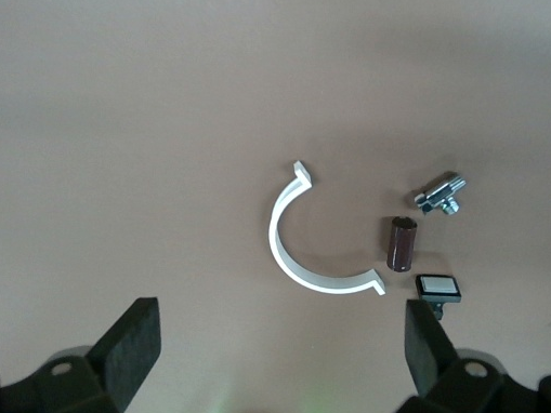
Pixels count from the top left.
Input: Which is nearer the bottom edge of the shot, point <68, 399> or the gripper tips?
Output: Point <68, 399>.
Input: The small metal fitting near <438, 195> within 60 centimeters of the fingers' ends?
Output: Yes.
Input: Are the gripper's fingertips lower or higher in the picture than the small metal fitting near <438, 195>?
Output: Lower.
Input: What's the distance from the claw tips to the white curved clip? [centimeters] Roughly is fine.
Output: About 38 centimeters.
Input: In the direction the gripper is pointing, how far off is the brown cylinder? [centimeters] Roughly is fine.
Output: About 33 centimeters.
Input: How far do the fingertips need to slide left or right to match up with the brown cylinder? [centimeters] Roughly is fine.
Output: Right by 12 centimeters.
